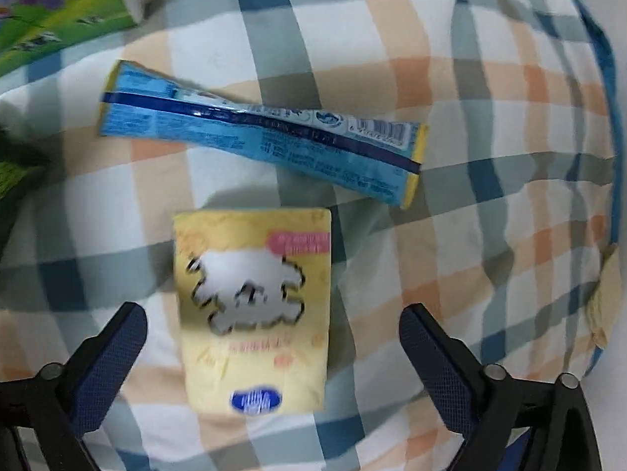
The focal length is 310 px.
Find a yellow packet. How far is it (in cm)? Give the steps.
Pixel: (281, 355)
Opposite edges: (179, 312), (329, 311)
Size in pixels = sqrt((329 - 179)^2 + (312 - 311)^2) = 150 px
Real size ≈ 5.2 cm
Depth = focal length * real size / size in pixels = 310 * 5.2 / 150 = 10.7 cm
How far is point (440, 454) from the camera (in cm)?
16.4
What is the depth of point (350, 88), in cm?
14.3
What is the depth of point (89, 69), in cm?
13.7
